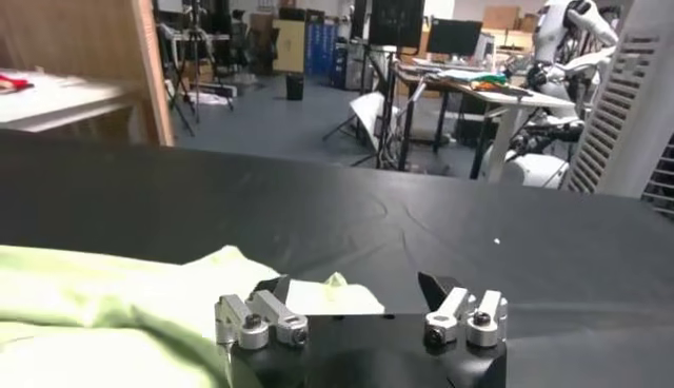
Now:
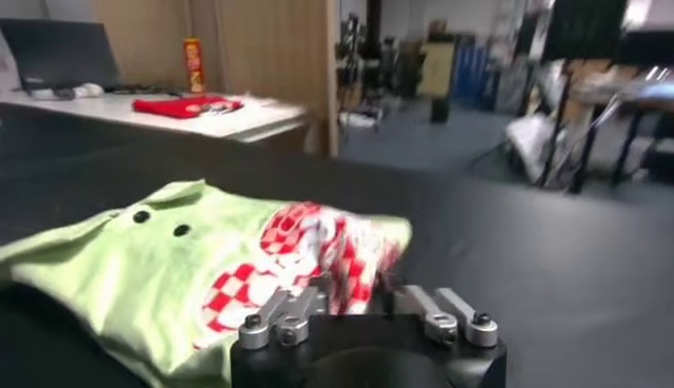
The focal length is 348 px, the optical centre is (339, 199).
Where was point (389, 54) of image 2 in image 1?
[239, 28]
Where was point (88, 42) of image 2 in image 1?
out of view
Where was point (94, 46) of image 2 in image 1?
out of view
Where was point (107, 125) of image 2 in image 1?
out of view
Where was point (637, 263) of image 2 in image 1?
[365, 214]
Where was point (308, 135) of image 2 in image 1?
[131, 118]
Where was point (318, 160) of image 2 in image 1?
[115, 148]
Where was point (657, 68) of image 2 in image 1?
[457, 54]
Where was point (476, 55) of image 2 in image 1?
[326, 33]
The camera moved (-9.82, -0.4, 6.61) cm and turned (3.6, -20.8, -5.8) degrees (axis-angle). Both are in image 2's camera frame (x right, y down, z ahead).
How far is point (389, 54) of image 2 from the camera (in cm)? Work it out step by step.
Match in image 1: (239, 28)
Lens distortion: small
Corrected for the turn = (239, 28) rotated by (-3.6, 20.8, 5.8) degrees = (384, 56)
Parallax in x = 384 - 389 = -5 px, too small to triangulate
Depth by eye ≈ 624.1 cm
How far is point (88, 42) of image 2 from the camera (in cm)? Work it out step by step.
Match in image 1: out of view, so can't triangulate
Depth by eye ≈ 129.7 cm
